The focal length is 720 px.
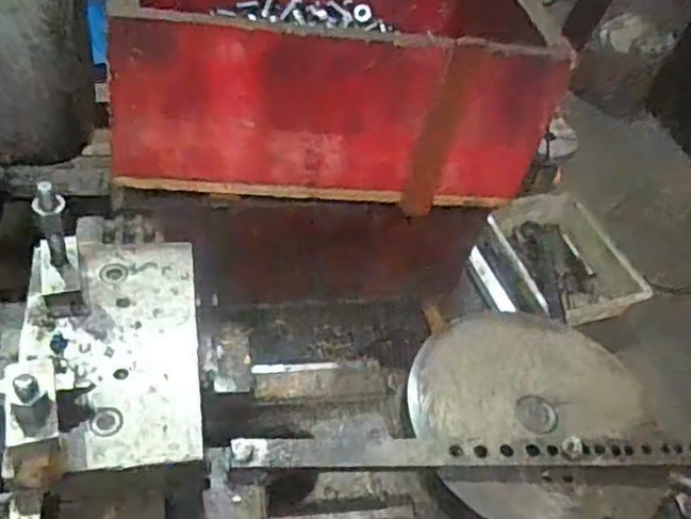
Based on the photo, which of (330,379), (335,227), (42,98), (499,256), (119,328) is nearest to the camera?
(119,328)

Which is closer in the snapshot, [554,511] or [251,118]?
[554,511]

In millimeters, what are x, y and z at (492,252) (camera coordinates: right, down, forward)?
(171, -9, 859)

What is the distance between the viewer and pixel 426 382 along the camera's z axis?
1.810 ft

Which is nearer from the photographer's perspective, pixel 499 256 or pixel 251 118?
pixel 251 118

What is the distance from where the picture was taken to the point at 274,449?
48.1cm

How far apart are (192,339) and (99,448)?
95 millimetres

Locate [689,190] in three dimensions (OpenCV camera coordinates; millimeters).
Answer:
(985, -199, 2148)

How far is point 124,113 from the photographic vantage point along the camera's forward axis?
1.793 ft

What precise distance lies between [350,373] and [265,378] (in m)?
0.07

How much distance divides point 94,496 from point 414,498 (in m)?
0.22

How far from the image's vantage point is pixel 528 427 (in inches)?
21.20

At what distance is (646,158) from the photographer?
2.32 metres

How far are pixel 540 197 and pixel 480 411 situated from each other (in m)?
0.45

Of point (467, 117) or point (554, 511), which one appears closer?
point (554, 511)

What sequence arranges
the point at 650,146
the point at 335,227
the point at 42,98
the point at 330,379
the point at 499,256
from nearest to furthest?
the point at 330,379, the point at 42,98, the point at 335,227, the point at 499,256, the point at 650,146

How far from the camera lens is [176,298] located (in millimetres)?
502

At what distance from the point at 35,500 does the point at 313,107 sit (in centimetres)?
34.7

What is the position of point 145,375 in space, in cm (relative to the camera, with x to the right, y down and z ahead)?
(-12.8, 7.4, 45.5)

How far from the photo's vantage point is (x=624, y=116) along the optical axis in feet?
8.01

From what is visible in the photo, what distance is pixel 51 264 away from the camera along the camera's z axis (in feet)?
1.59

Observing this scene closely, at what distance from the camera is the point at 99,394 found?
17.31 inches

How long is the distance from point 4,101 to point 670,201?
2.03 meters
